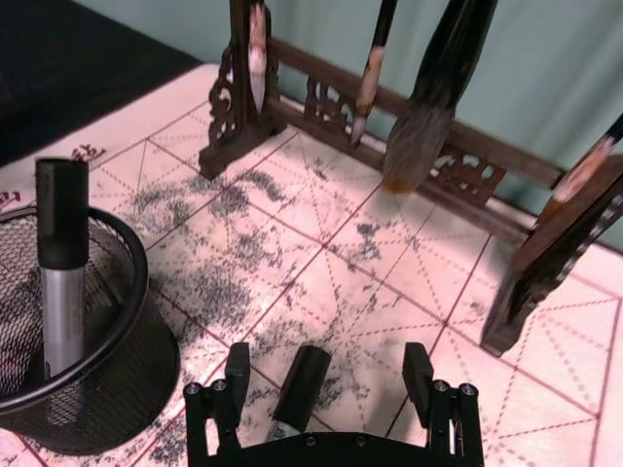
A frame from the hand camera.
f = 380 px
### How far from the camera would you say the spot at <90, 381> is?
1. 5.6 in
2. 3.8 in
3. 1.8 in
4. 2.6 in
1

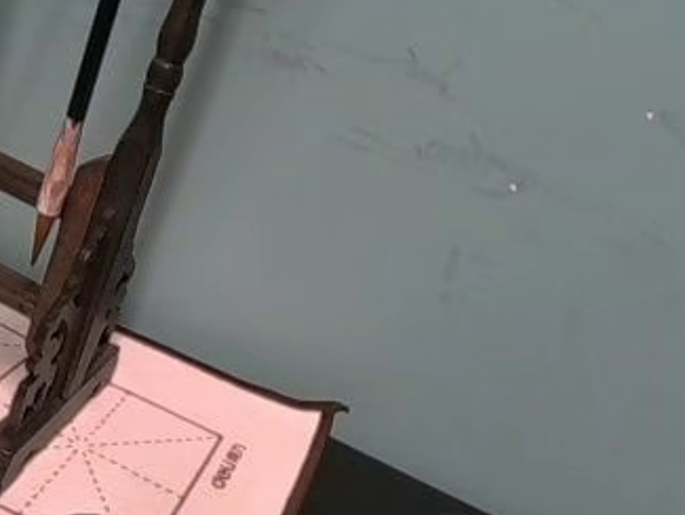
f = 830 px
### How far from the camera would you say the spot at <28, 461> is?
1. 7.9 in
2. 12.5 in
2

